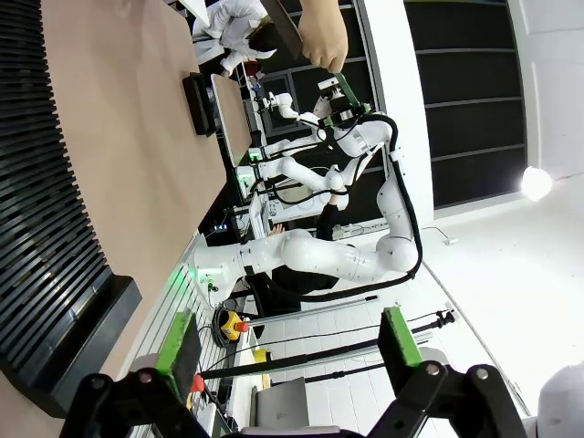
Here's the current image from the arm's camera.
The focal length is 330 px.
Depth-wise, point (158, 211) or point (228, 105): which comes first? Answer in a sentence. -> In the depth comparison of point (158, 211) and point (228, 105), the closer one is point (158, 211).
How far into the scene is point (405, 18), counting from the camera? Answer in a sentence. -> From the lens, point (405, 18) is about 4.0 metres away.
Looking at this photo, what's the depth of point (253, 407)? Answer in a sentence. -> Along the camera's viewing axis, point (253, 407) is 1.1 metres out.
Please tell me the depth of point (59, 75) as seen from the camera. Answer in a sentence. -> The distance between the lens and point (59, 75) is 0.3 metres.
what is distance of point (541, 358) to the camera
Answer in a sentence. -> Relative to the camera, point (541, 358) sits at a depth of 2.5 metres.
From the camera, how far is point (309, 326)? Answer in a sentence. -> Point (309, 326) appears at a camera distance of 4.0 metres.
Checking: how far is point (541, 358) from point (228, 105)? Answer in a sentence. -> Measured in 3D, the distance from point (541, 358) to point (228, 105) is 3.7 metres.
